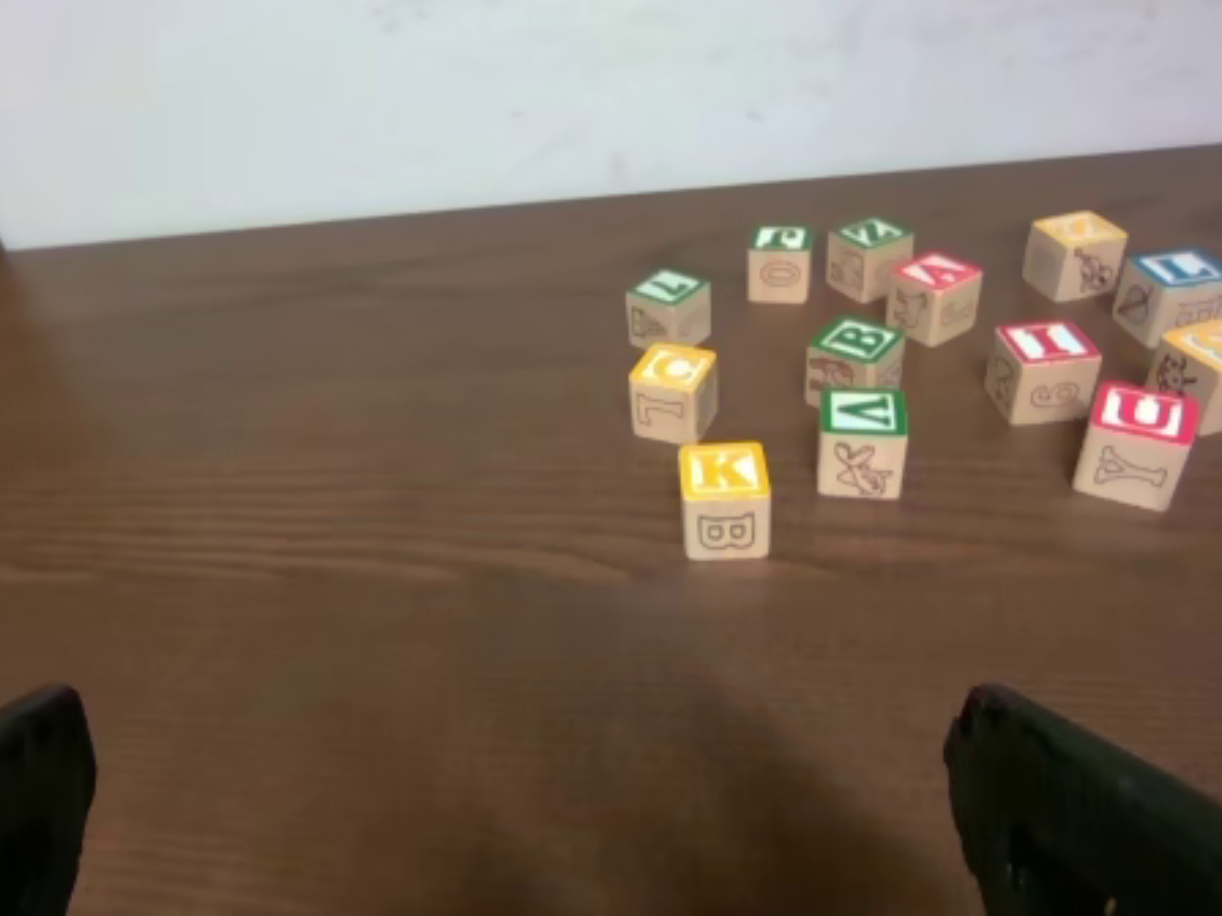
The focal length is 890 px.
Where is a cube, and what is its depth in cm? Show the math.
Location: (862, 466)
Opposite edges: (862, 389), (862, 496)
Apparent span = 496 − 389 = 107 px
Actual span ≈ 4.0 cm
Depth = focal length × actual span / apparent span = 890 × 4.0 / 107 = 33.3 cm
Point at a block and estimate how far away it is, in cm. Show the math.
Location: (1141, 419)
Opposite edges: (1123, 500), (1151, 391)
Apparent span = √((1151 − 1123)² + (500 − 391)²) = 113 px
Actual span ≈ 4.0 cm
Depth = focal length × actual span / apparent span = 890 × 4.0 / 113 = 31.5 cm
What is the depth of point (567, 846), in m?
0.246
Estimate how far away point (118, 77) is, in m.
0.606
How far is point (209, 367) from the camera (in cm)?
49.8
